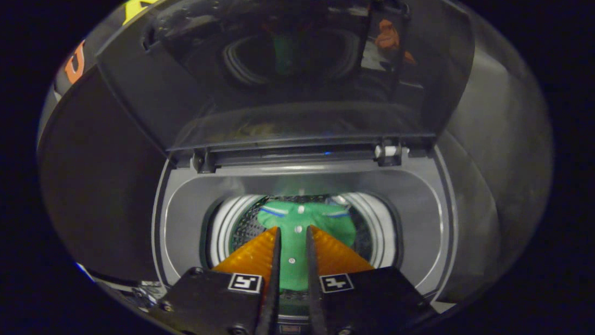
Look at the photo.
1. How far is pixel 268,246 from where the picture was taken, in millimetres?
Maybe 115 mm.
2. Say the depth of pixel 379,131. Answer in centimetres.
Around 16.2 cm.
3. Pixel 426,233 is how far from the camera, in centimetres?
Looks like 13.7 cm.
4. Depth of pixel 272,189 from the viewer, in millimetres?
It's 212 mm away.
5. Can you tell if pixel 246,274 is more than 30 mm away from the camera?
Yes
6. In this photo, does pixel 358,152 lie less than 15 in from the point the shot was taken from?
Yes
